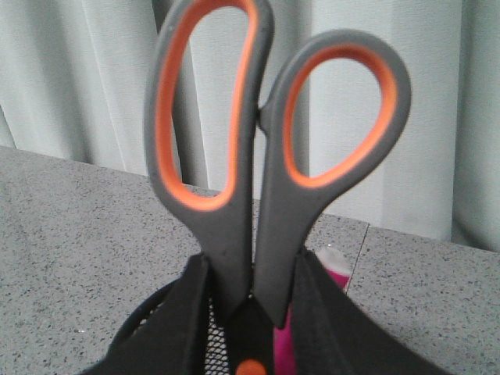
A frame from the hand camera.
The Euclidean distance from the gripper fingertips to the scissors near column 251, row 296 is 11 millimeters.
